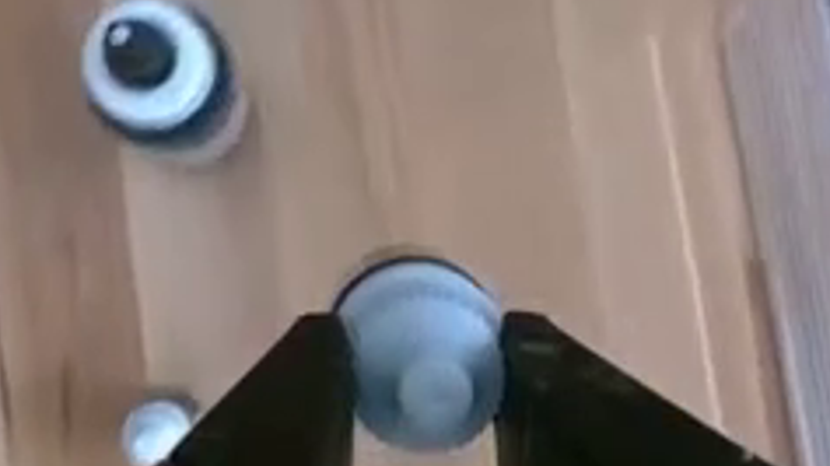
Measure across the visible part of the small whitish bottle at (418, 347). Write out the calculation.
True size ≈ 1.8 cm
Opposite edges: (418, 257), (418, 450)
Apparent size = 450 − 257 = 193 px
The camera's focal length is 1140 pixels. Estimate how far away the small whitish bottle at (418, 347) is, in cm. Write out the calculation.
Depth = focal length × true size ÷ apparent size = 1140 × 1.8 ÷ 193 = 10.6 cm
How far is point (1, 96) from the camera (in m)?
0.342
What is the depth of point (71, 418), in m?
0.333
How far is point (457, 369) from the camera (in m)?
0.101
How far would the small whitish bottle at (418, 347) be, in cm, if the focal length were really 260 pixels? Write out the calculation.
Depth = focal length × true size ÷ apparent size = 260 × 1.8 ÷ 193 = 2.4 cm
